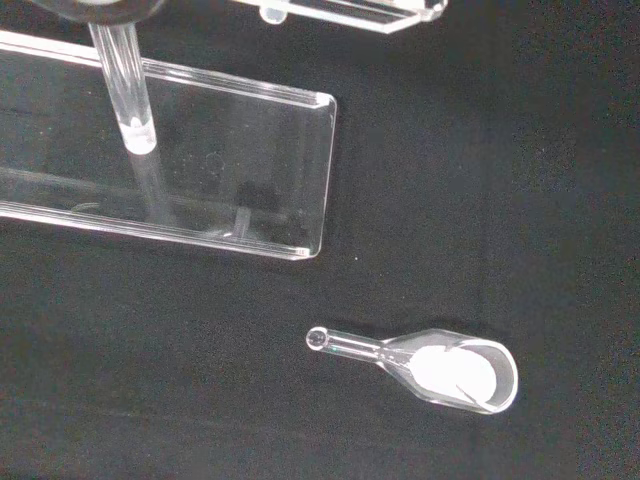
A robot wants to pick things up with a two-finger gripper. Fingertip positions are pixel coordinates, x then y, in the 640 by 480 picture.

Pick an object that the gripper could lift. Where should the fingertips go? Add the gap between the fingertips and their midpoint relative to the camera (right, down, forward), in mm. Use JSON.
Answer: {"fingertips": [[468, 439], [484, 317]], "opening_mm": 62, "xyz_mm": [78, 69, 312]}

